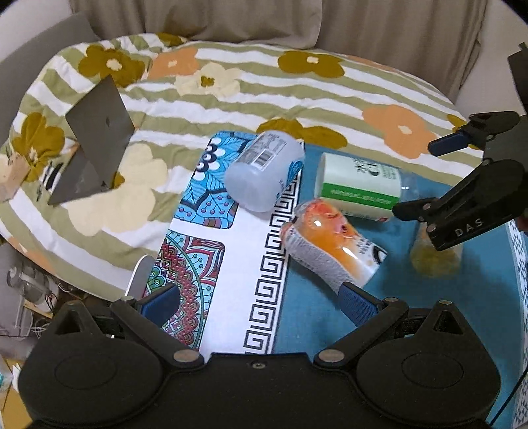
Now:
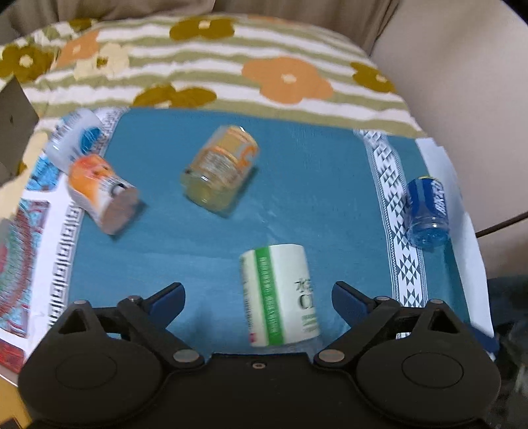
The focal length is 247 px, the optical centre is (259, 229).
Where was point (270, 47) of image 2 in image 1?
[379, 93]
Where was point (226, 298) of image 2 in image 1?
hidden
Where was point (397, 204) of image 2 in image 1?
[523, 269]
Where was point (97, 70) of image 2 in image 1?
[203, 89]
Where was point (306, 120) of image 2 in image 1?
[428, 177]
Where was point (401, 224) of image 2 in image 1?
[526, 287]
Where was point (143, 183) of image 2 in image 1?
hidden
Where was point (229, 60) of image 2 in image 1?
[347, 103]
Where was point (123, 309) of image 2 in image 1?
on the gripper
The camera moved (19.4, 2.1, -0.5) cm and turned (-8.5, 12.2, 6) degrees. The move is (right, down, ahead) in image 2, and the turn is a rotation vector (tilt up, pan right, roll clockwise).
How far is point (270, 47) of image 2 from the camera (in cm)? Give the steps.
Match in image 1: (379, 93)
Lens distortion: too large to triangulate
Depth by eye ≈ 72.6 cm
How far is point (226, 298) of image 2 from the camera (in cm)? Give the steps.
Match in image 1: hidden, so can't triangulate
Depth by eye ≈ 24.5 cm
